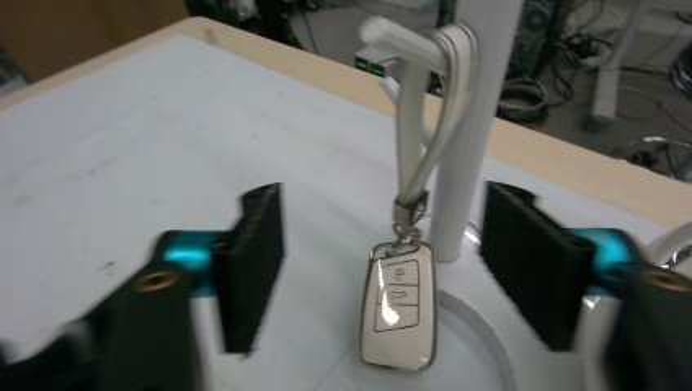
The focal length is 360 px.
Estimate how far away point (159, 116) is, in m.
0.366
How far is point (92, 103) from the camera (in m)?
0.395
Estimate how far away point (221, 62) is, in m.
0.438
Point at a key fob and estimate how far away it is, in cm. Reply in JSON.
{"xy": [400, 302], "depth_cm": 18.9}
